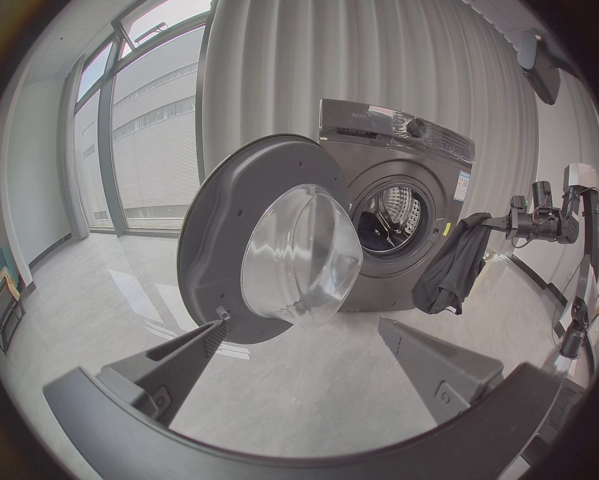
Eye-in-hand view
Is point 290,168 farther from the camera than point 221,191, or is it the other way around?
point 290,168
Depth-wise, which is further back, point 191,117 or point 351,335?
point 191,117
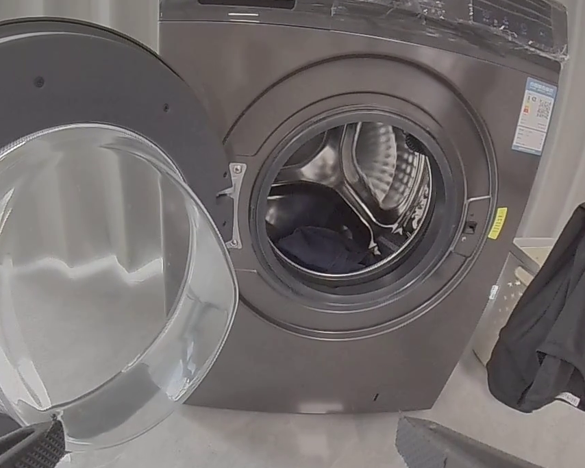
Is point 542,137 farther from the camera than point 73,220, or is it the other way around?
point 542,137
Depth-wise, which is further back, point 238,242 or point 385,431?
point 385,431
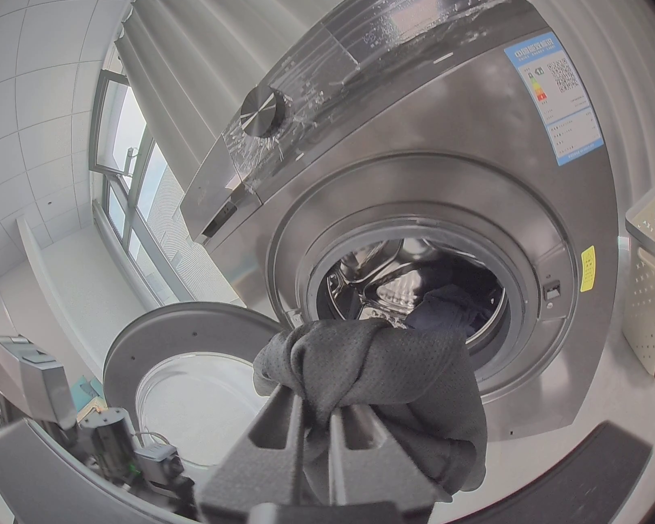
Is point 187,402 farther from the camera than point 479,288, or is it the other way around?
point 479,288
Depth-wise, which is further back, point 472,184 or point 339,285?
point 339,285
